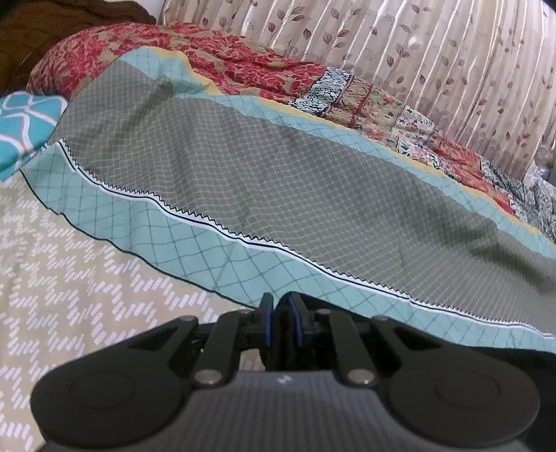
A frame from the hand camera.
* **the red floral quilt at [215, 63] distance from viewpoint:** 54 cm
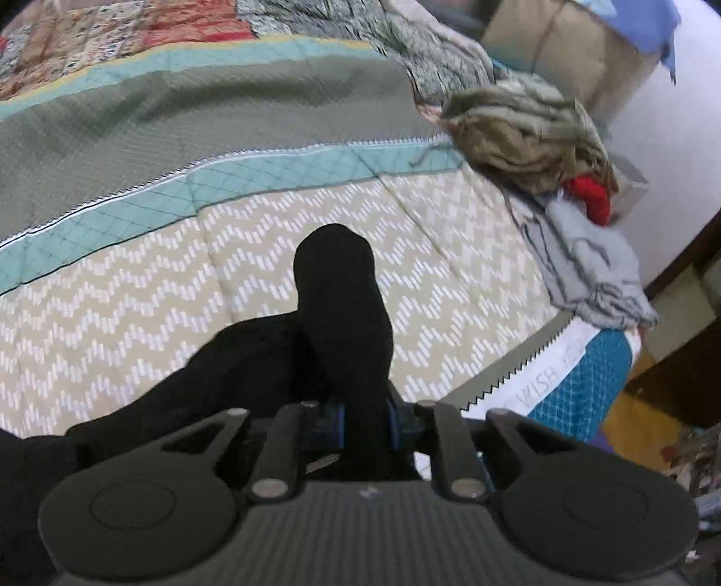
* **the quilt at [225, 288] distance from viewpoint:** 27 cm
